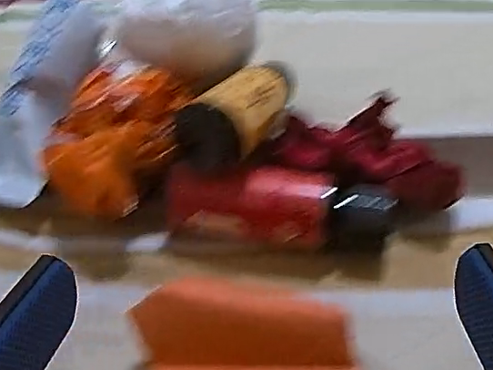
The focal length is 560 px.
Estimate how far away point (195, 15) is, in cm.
19.3
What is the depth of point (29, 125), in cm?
19.5
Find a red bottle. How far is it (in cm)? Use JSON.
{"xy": [267, 204], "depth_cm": 16.5}
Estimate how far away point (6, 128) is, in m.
0.194
